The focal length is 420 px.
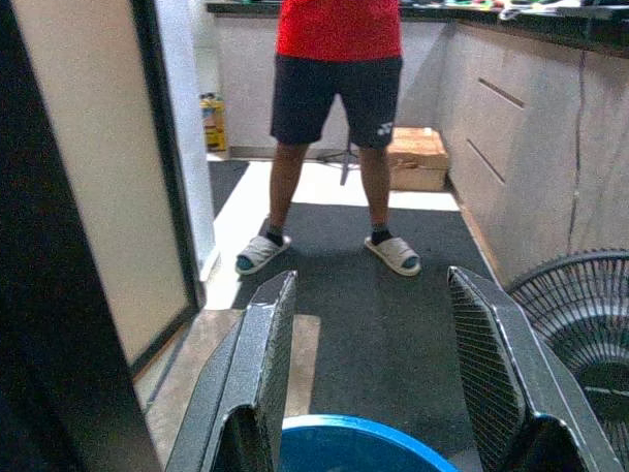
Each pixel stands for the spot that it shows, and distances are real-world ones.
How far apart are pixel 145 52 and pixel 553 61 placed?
3.301 ft

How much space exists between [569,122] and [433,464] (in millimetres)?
938

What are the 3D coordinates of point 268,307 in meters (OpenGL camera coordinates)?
(-0.009, -0.015, -0.086)

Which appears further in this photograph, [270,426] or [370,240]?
[370,240]

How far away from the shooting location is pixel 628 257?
475 mm

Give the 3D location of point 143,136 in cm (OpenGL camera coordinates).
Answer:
(-38.3, 22.1, -94.7)

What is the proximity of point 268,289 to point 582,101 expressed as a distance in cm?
110.9

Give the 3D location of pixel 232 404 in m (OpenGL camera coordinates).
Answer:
(-0.013, -0.027, -0.069)

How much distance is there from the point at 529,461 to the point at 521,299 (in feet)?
1.68

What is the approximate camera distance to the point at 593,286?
0.50m

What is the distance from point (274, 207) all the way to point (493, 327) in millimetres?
1385

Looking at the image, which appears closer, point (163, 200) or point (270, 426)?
point (270, 426)

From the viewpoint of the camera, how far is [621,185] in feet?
2.70

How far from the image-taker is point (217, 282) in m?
1.39

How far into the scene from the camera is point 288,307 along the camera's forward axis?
0.10 meters

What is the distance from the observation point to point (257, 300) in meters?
0.09

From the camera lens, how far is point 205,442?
2.56 inches

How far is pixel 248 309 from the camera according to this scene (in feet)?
0.28

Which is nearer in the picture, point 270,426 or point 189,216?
point 270,426

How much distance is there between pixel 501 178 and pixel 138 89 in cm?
111.6

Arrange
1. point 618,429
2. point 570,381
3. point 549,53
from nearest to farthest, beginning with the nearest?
point 570,381, point 618,429, point 549,53

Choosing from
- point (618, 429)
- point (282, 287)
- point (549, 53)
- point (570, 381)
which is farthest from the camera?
point (549, 53)

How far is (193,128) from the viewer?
1149 mm
